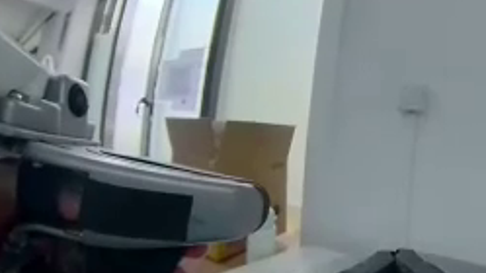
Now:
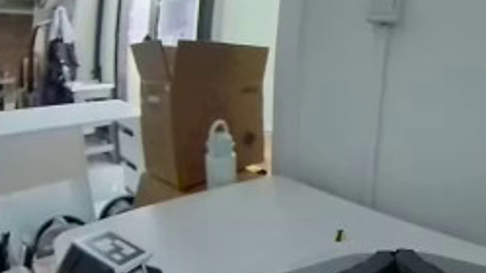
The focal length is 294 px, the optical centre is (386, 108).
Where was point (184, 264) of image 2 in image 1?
out of view
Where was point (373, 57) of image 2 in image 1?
[403, 140]
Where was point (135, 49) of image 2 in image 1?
[172, 121]
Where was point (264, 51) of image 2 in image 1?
[290, 129]
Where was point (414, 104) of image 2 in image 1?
[441, 179]
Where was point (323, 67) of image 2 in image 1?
[355, 147]
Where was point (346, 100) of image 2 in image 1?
[378, 176]
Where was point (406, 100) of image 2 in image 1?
[434, 175]
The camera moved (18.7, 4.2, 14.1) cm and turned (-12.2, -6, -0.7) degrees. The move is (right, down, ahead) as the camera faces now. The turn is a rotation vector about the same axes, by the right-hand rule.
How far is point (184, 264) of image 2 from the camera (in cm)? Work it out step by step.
Match in image 1: out of view, so can't triangulate
Depth by eye ≈ 42.4 cm
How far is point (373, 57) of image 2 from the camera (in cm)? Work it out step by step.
Match in image 1: (403, 140)
Lens distortion: small
With the camera's turn undone = (403, 140) rotated by (12.2, 6, 0.7) degrees = (434, 78)
Disparity in x = 434 − 373 = 61 px
Pixels from centre = 434 − 386 = 48 px
Depth = (focal length × move right − pixels from centre × move ahead) / disparity = (294 × 18.7 − 48 × 14.1) / 61 = (5497.8 − 676.8) / 61 = 4821 / 61 = 79.0 cm
